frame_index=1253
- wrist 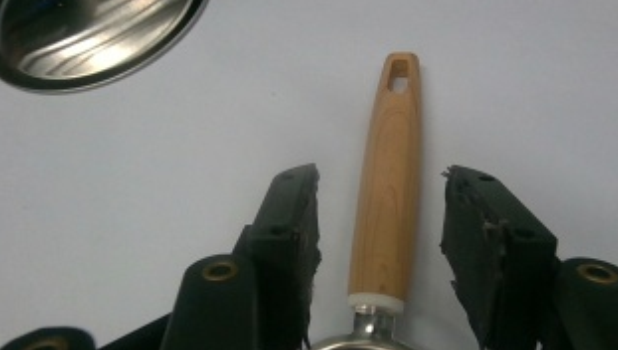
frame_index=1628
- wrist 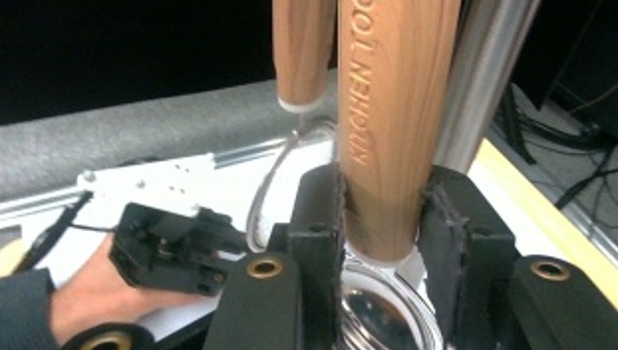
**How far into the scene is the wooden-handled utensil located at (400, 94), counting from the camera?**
Looks like 8.2 centimetres.

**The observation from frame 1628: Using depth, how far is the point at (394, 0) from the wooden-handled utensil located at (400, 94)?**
Around 1.7 centimetres, point to point.

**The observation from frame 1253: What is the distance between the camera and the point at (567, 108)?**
18.8 centimetres, roughly.

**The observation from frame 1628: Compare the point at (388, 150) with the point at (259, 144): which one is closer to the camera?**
The point at (388, 150) is nearer.

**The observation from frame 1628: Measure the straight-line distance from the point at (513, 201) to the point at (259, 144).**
My estimate is 103.1 centimetres.

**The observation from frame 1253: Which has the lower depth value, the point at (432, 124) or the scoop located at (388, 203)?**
Pretty sure it's the scoop located at (388, 203).

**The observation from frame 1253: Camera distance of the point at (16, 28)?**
Close to 27.7 centimetres.

